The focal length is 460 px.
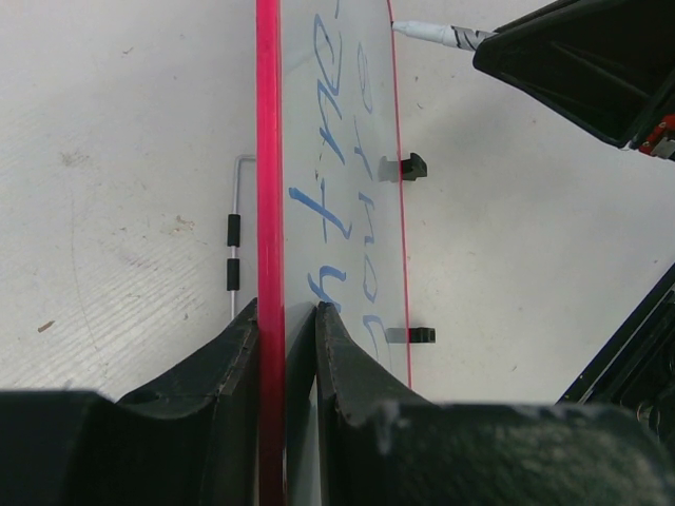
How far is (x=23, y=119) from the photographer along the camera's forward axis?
33.3 cm

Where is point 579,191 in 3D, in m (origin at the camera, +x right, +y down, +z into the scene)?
(0.261, -0.067, 0.509)

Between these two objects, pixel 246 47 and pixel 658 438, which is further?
pixel 658 438

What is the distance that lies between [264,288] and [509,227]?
0.40 metres

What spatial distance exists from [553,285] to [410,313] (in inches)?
6.56

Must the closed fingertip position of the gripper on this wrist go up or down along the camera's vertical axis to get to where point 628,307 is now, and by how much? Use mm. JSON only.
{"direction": "down", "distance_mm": 40}

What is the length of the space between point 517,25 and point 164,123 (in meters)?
0.27

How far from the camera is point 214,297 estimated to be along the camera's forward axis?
36.4 cm

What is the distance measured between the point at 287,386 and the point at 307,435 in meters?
0.02

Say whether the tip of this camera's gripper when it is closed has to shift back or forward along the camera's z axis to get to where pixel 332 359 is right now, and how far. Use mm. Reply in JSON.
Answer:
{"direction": "back", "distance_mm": 56}

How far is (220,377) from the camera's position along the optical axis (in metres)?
0.08

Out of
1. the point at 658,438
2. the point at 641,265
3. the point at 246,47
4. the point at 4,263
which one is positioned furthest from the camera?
the point at 641,265

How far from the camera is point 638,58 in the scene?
18.7 centimetres

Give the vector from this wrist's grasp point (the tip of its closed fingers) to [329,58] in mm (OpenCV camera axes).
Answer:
(12, -100, 43)

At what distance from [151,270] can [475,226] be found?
0.30m

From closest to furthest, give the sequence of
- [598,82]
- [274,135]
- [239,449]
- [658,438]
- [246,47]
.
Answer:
[239,449], [274,135], [598,82], [246,47], [658,438]

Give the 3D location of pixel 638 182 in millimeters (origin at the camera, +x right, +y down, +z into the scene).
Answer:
(343, -80, 541)

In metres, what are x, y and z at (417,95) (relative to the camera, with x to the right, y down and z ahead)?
(0.078, -0.155, 0.456)

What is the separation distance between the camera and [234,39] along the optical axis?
40.0cm

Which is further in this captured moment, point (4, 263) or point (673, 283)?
point (673, 283)

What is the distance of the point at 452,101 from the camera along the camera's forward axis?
47.0 cm

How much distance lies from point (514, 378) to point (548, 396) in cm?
4.4

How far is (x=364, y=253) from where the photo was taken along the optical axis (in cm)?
23.3

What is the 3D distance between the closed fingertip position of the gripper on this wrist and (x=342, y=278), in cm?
4.3

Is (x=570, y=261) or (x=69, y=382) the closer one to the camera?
(x=69, y=382)

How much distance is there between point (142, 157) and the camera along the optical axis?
0.36 meters

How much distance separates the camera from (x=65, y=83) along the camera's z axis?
1.138 ft
